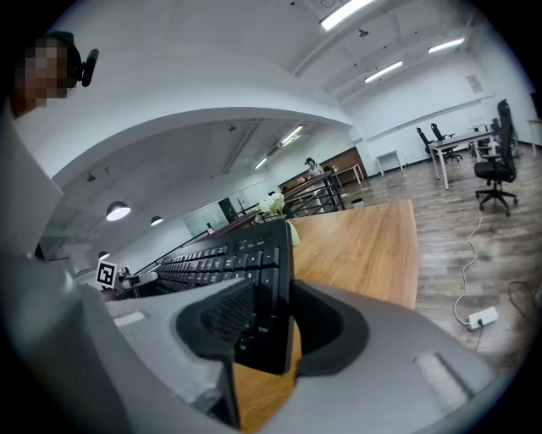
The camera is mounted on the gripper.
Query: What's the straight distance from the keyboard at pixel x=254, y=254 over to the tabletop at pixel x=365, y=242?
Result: 47.9 cm.
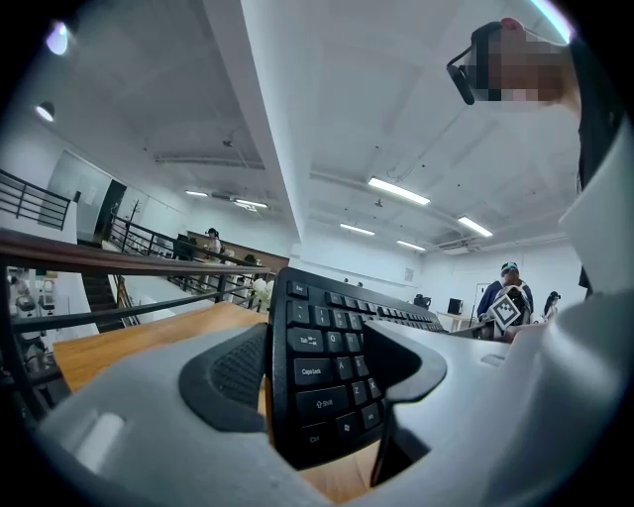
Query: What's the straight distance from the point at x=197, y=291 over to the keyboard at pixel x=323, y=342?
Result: 358.1 cm.
